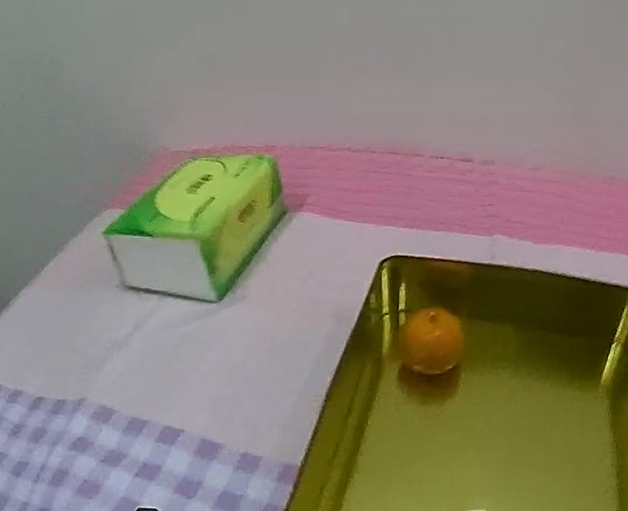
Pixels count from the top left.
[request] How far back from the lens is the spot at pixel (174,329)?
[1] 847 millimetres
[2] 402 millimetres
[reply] 2
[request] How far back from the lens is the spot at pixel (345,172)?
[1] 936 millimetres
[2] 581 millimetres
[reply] 2
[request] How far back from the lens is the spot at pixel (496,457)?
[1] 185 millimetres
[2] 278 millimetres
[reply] 2
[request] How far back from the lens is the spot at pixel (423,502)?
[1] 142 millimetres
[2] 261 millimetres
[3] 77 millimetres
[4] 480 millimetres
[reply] 2
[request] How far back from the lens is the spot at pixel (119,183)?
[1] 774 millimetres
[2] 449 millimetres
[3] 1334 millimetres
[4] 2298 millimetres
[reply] 1
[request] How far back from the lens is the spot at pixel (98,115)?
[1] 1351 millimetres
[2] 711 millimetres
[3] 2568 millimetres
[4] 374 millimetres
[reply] 2
